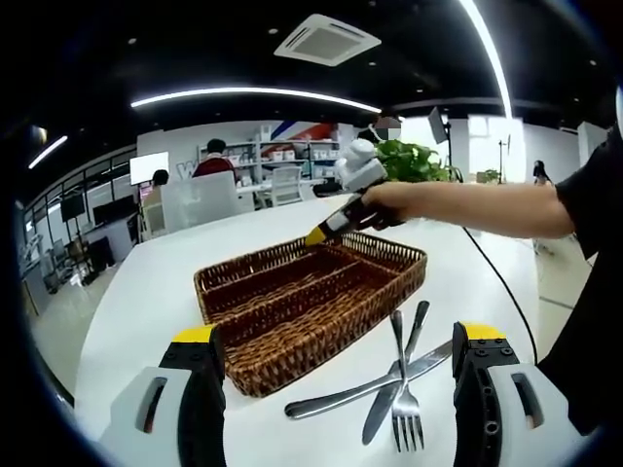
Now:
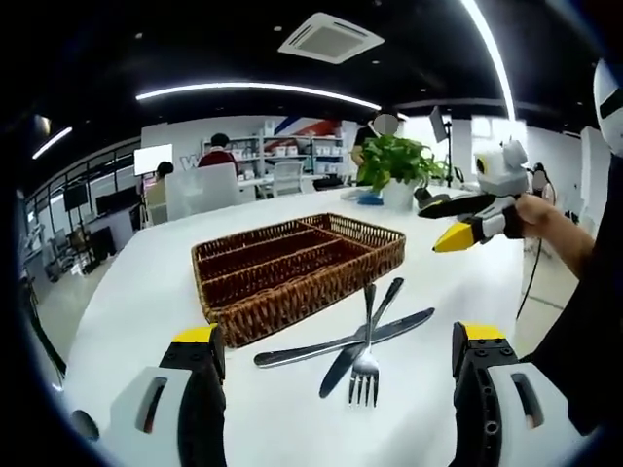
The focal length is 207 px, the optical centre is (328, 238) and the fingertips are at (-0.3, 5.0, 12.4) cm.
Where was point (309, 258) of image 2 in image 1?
[327, 284]
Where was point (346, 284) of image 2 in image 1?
[372, 314]
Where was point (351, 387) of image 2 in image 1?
[394, 430]
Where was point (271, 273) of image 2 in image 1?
[287, 305]
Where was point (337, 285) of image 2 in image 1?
[364, 317]
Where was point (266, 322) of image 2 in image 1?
[292, 368]
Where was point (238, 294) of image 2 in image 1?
[254, 331]
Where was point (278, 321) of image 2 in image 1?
[306, 364]
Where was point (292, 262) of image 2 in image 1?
[310, 291]
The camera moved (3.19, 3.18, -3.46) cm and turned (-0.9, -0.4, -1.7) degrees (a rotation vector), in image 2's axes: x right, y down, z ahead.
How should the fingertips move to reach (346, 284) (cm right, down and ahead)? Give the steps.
Same point in image 1: (372, 314)
Lens distortion: too large to triangulate
Depth by eye: about 28.1 cm
Right of the camera = (x - centre x) * depth / focal length = (346 - 328) * 28.1 / 207 = 2.4 cm
Down from the camera = (y - centre y) * depth / focal length = (284 - 238) * 28.1 / 207 = 6.2 cm
From the fingertips = (right, down, depth) - fingertips = (2.4, 6.2, 28.1) - (-0.3, 5.0, 12.4) = (2.7, 1.2, 15.7) cm
Would closing now pinch that exact spot? no
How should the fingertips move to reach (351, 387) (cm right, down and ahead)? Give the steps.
Same point in image 1: (394, 430)
Lens distortion: too large to triangulate
Depth by eye: about 15.0 cm
Right of the camera: about 2.1 cm
Down from the camera: about 13.4 cm
From the fingertips = (right, down, depth) - fingertips = (2.1, 13.4, 15.0) - (-0.3, 5.0, 12.4) = (2.4, 8.4, 2.6) cm
Would closing now pinch that exact spot? no
